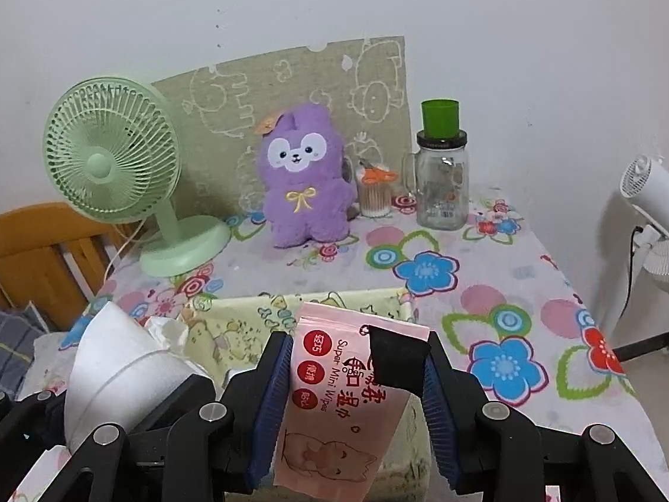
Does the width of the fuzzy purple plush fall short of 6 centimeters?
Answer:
no
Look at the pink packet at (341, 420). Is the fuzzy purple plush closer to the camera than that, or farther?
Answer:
farther
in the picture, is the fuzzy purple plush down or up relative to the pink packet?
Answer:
up
